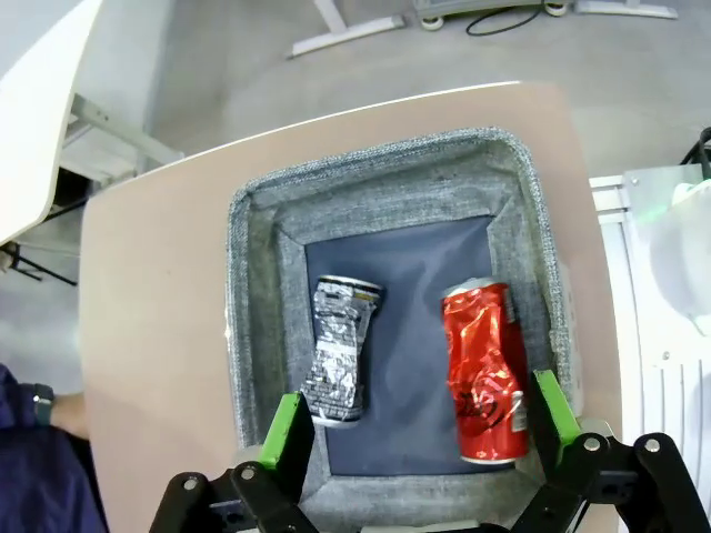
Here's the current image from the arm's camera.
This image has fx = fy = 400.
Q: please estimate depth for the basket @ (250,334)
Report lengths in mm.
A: The basket @ (250,334) lies at roughly 301 mm from the camera.
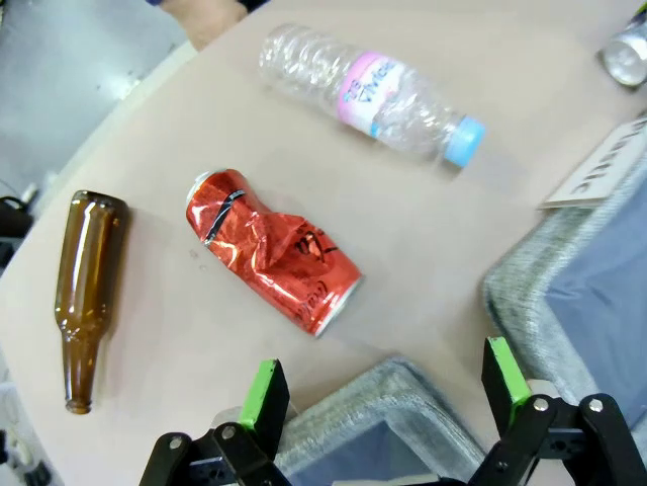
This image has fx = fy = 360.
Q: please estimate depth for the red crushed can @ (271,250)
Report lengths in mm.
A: The red crushed can @ (271,250) lies at roughly 217 mm from the camera.
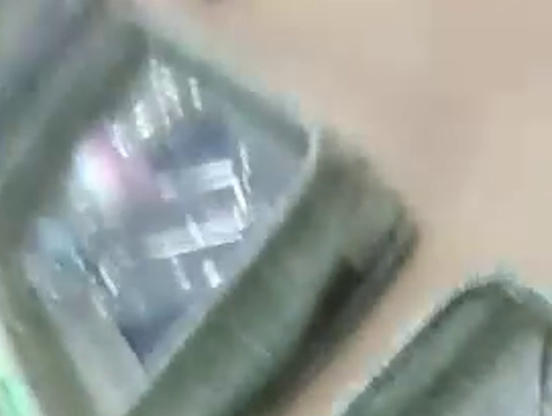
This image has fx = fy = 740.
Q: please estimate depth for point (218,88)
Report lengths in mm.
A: Point (218,88) lies at roughly 482 mm from the camera.
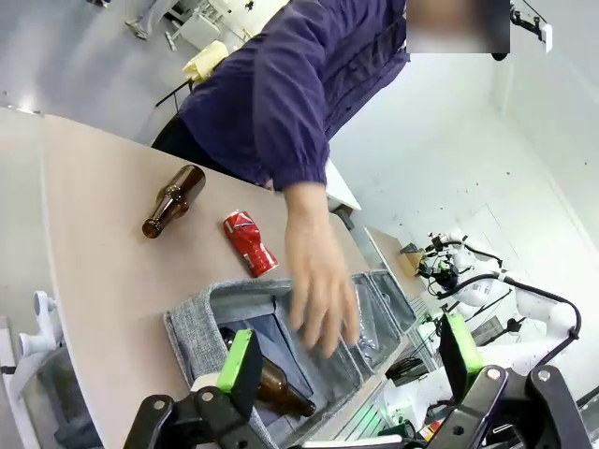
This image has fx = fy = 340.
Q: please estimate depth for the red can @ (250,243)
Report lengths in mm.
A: The red can @ (250,243) lies at roughly 609 mm from the camera.
